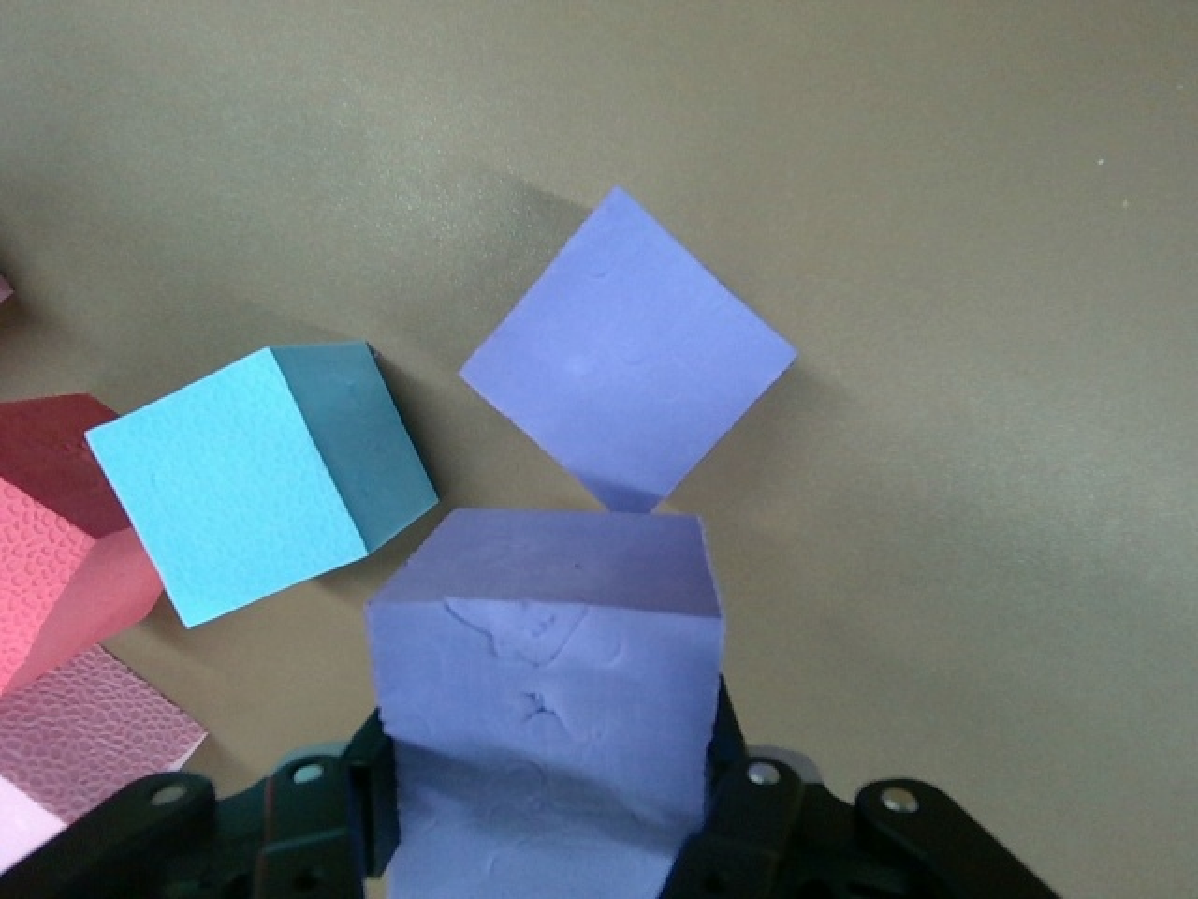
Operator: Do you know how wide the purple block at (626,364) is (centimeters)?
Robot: Approx. 5.8 centimeters.
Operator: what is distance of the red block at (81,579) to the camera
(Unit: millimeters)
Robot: Approx. 204 millimeters.
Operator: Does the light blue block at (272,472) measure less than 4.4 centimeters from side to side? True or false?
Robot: False.
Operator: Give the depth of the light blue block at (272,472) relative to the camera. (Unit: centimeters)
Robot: Approx. 19.0 centimeters.
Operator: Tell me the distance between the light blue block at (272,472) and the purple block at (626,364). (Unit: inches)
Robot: Approx. 3.8 inches.
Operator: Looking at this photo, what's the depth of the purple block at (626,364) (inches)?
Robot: Approx. 7.0 inches.
